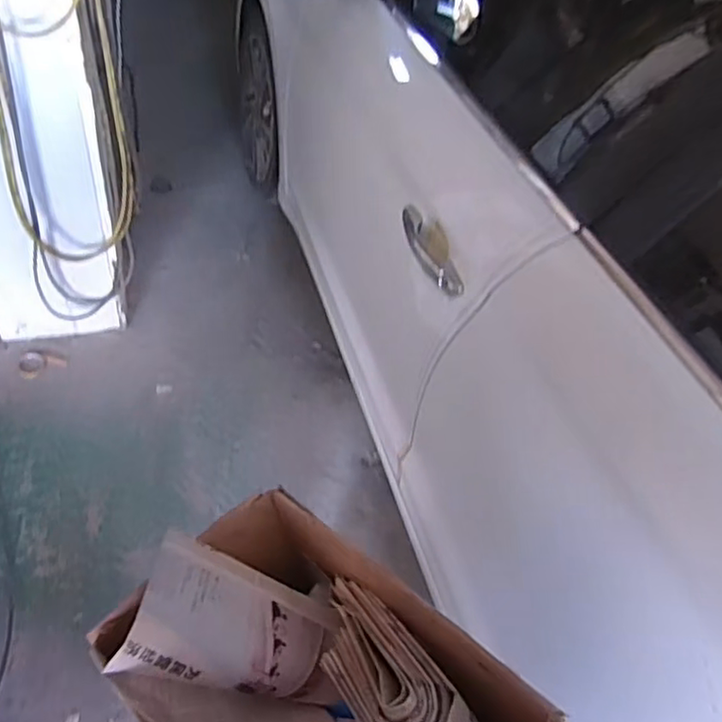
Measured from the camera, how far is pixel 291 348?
6.489ft

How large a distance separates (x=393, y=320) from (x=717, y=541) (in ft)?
2.996

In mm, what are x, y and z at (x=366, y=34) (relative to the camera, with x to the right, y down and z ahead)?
(-2, -738, 1580)

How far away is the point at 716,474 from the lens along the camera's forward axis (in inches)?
29.16

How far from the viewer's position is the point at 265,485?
1689 millimetres

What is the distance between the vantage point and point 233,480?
5.569 feet

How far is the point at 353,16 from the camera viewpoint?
5.248ft

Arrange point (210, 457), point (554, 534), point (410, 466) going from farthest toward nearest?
point (210, 457) > point (410, 466) > point (554, 534)

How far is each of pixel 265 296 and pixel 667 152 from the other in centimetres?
139.6

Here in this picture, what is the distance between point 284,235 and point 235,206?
354 millimetres

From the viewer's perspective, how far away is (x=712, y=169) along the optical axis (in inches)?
33.36

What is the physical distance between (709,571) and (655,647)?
0.388 ft

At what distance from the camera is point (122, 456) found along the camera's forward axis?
168.8cm

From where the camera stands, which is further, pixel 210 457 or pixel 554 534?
pixel 210 457

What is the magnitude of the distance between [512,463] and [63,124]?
1246mm

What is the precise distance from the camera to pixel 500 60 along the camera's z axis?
72.92 inches

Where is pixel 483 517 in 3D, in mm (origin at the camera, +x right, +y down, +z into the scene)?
(202, 270, 1076)

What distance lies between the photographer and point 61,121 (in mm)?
1448

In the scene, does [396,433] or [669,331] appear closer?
[669,331]

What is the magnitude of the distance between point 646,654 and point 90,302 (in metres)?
1.670

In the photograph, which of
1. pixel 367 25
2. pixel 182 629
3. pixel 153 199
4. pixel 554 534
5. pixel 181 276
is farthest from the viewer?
pixel 153 199

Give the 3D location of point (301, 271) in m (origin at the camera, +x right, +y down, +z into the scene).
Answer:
(-0.213, -0.290, 2.183)

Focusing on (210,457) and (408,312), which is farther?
(210,457)
